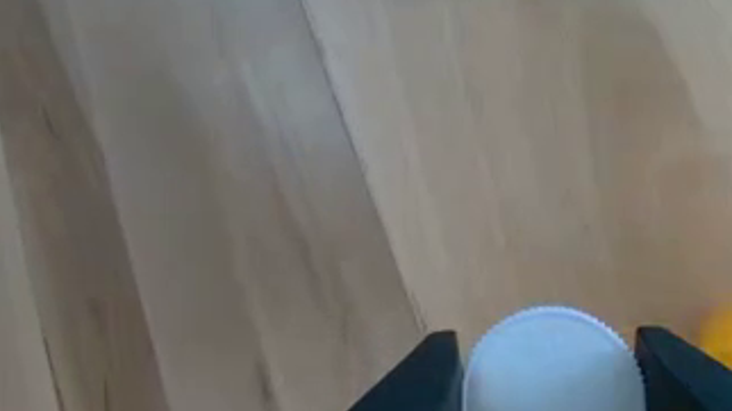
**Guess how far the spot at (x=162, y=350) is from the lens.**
It's 32.9 centimetres away.

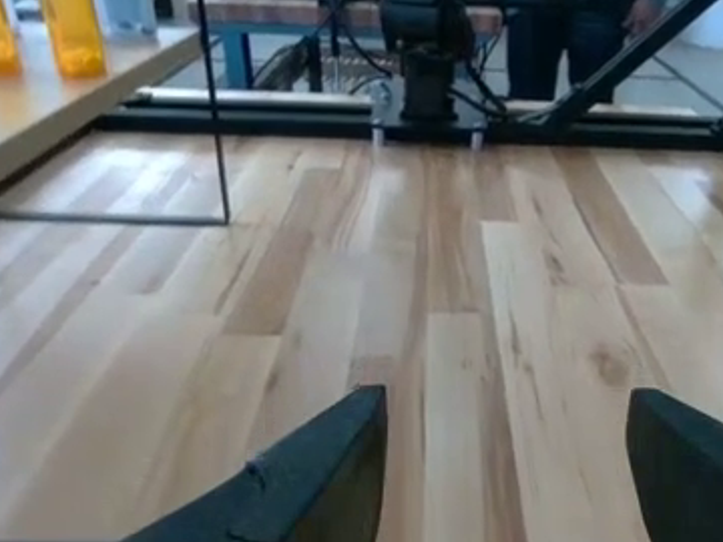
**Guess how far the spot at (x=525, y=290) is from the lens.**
It's 44.3 centimetres away.

